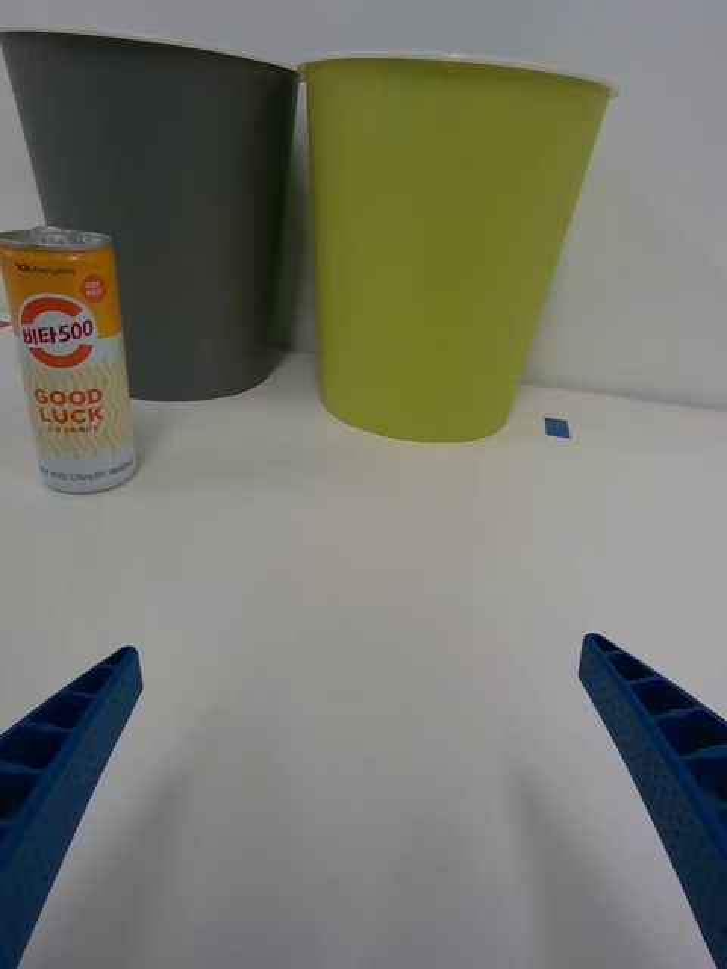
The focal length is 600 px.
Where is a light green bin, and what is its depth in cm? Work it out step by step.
Position in the image: (443, 244)
Edge pixels: (457, 61), (457, 441)
Size in pixels = 441 - 61 = 380 px
Physical size ≈ 23.1 cm
Depth = focal length × physical size / size in pixels = 600 × 23.1 / 380 = 36.5 cm
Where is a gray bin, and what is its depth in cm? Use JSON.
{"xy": [165, 220], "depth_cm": 38.7}
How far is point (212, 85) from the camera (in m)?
0.351
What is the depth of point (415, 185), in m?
0.342
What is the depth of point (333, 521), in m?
0.333
